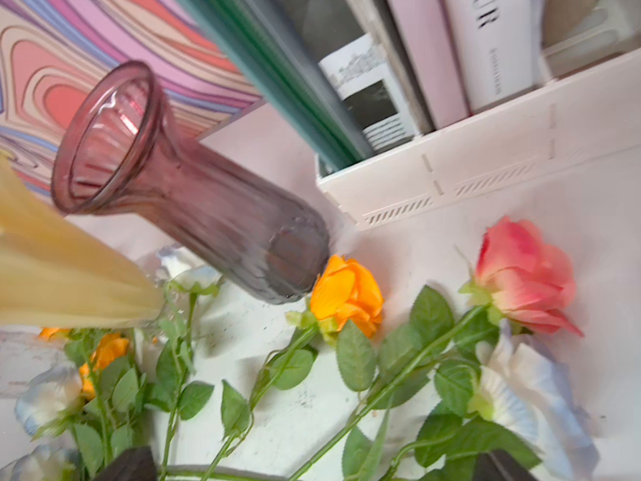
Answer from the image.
Held up as a printed transparency and seen from its printed side, which side of the pink rose @ (524, 271) would the yellow vase be on, left or right?
left
If the gripper were directly over the yellow vase but should be over the orange rose @ (347, 296), which way should it shift to correct the error, right or left?
right
Hauling the pink rose @ (524, 271) over to the orange rose @ (347, 296), which side of the pink rose @ (524, 271) is the leading side, left or right?
left
